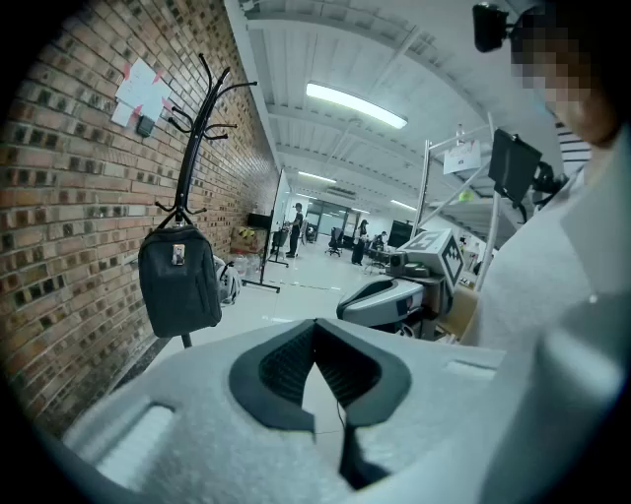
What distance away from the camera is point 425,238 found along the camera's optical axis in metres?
0.196

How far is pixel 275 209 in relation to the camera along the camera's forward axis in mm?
1972

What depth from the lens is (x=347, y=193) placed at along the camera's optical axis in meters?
4.456

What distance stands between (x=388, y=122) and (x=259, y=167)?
2202 millimetres

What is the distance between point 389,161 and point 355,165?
102.9 centimetres

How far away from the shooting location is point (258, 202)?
3.035 m

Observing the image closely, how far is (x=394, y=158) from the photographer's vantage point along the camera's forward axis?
2.806 m

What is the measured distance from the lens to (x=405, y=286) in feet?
0.529

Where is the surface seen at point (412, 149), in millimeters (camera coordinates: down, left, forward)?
(-1964, -1862, 2228)

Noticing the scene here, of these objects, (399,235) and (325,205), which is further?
(325,205)

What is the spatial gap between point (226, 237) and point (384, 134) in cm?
310.4

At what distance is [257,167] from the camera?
92.95 inches

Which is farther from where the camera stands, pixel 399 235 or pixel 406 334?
pixel 399 235

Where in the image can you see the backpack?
(179, 282)

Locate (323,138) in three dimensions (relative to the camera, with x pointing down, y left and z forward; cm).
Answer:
(-248.5, -18.0, 280.9)

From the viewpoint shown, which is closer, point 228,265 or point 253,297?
point 228,265

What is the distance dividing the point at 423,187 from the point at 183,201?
5.108 ft

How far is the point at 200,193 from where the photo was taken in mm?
1040
